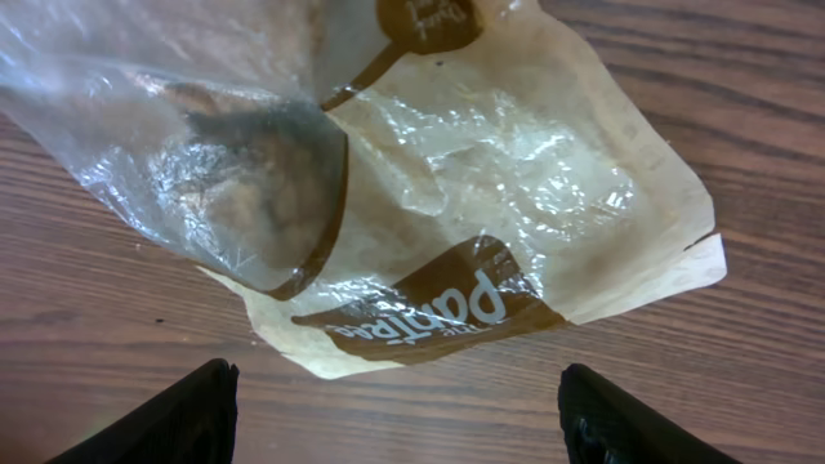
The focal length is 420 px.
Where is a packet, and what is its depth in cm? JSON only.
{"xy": [405, 169], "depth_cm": 9.5}
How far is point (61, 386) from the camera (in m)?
0.22
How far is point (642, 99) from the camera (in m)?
0.10
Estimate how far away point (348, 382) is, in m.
0.18
